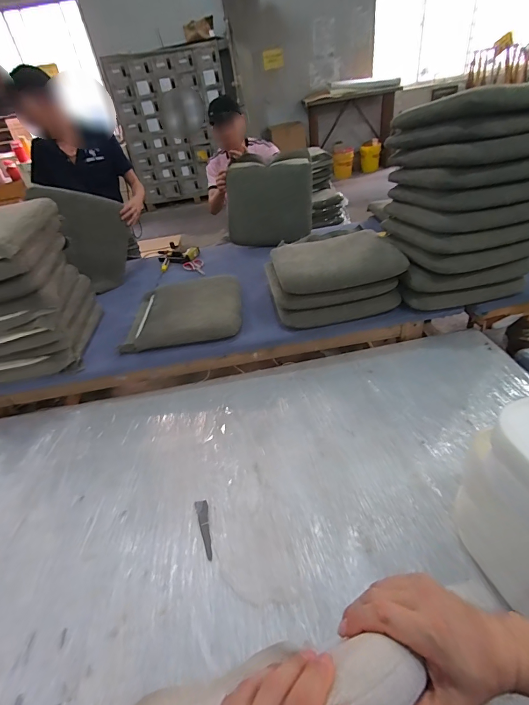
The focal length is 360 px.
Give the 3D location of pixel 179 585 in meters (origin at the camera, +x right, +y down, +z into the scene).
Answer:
(-0.193, 0.529, 0.823)

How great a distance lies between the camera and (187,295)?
1.417 meters

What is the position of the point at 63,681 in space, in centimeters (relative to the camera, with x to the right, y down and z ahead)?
(-39.8, 65.2, 71.8)

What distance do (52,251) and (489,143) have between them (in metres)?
1.413

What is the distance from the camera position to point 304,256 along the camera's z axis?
131.3cm

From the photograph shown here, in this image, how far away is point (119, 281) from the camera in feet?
5.818

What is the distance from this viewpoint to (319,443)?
107.0cm

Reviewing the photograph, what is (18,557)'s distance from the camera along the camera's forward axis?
3.004ft

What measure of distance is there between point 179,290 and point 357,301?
72.1cm

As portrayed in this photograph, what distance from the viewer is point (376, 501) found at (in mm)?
914

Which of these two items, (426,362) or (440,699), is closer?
(440,699)

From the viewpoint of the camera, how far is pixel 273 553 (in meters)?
0.845

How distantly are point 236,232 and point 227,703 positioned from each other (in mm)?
1909

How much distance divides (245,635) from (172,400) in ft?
2.476

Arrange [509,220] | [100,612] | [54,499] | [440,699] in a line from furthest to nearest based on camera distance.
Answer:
[509,220] → [54,499] → [100,612] → [440,699]

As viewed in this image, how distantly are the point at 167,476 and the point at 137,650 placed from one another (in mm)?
401

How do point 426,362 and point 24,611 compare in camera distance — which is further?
point 426,362

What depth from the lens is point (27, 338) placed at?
1219 millimetres

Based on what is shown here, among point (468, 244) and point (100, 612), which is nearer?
point (100, 612)

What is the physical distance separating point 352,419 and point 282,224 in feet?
3.740

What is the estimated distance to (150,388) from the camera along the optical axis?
7.030ft

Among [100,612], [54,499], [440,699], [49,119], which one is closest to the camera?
[440,699]

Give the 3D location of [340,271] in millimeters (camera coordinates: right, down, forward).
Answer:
(269, -283, 1273)
